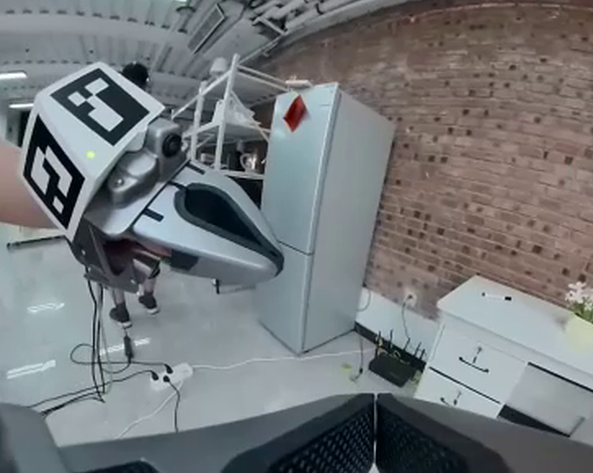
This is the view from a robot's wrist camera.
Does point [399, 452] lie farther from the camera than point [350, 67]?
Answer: no
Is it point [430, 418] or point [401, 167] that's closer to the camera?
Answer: point [430, 418]
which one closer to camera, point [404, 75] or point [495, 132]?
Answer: point [495, 132]
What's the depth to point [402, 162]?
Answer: around 112.2 centimetres
